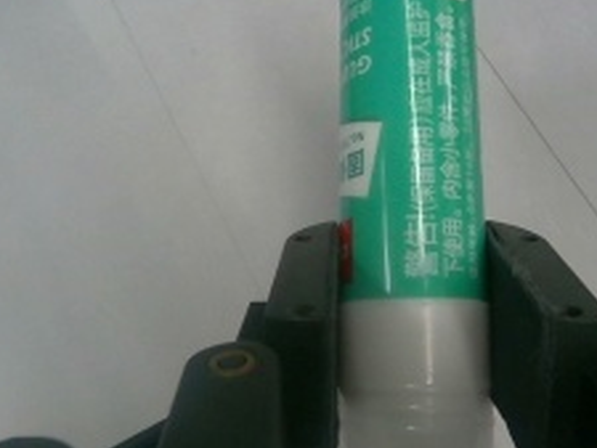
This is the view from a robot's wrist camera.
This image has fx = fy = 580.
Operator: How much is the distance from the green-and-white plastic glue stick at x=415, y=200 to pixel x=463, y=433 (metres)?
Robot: 0.034 m
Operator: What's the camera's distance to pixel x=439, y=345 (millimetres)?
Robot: 81 mm
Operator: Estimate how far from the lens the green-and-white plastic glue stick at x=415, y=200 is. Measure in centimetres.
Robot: 8.3 cm
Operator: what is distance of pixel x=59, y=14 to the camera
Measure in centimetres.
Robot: 20.4 cm
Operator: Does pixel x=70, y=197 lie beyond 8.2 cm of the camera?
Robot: yes
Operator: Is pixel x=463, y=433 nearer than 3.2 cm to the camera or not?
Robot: no
